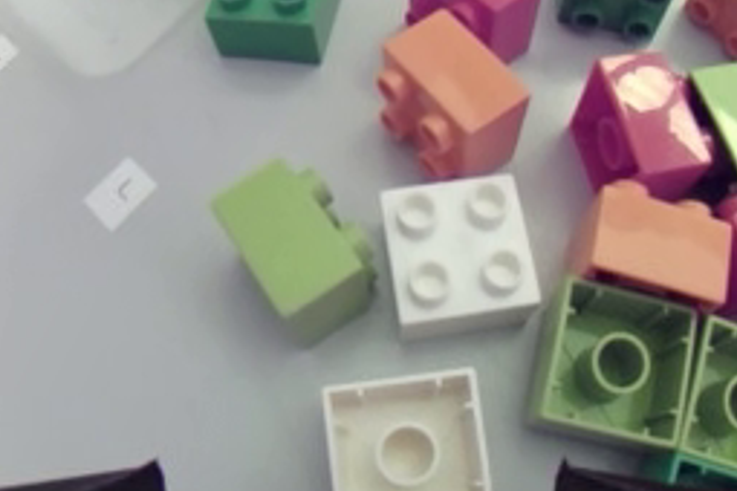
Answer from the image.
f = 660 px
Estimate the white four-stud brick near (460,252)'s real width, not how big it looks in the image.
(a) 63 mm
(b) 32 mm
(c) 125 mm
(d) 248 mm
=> b
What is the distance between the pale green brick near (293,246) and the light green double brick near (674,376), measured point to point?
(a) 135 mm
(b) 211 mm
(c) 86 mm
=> c
